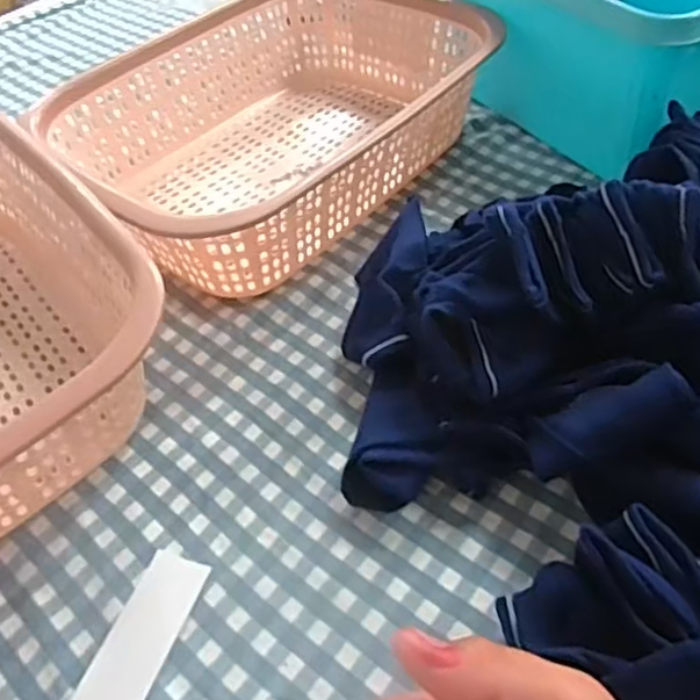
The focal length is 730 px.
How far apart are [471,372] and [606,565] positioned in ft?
0.375

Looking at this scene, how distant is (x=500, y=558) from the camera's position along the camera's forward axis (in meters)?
0.415

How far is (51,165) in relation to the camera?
49.1cm

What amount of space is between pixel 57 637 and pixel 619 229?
36.9 centimetres

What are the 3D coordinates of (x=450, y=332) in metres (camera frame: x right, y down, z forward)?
(0.056, -0.013, 0.413)

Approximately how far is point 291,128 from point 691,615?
0.531 metres

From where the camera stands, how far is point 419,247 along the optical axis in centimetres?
47.6

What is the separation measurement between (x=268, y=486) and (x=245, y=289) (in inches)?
5.96

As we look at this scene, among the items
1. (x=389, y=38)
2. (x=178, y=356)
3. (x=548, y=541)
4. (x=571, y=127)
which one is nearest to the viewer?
(x=548, y=541)

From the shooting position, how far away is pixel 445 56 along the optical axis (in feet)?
2.132

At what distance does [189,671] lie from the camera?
0.392 metres

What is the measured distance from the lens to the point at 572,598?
0.360 meters

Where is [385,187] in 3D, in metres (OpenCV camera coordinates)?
(0.029, -0.136, 0.586)

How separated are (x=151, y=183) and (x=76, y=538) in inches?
13.11

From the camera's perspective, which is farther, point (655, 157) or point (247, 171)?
point (247, 171)

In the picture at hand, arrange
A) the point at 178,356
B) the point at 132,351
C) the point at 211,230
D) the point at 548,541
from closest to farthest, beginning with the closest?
the point at 132,351 < the point at 548,541 < the point at 211,230 < the point at 178,356

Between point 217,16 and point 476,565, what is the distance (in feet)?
1.744

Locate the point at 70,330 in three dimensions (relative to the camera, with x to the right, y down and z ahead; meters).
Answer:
(-0.204, -0.017, 0.532)

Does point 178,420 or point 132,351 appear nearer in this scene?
point 132,351

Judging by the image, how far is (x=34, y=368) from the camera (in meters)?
0.513

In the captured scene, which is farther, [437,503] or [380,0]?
[380,0]

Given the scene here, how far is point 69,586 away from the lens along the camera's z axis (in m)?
0.424

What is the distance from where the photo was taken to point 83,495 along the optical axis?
458mm
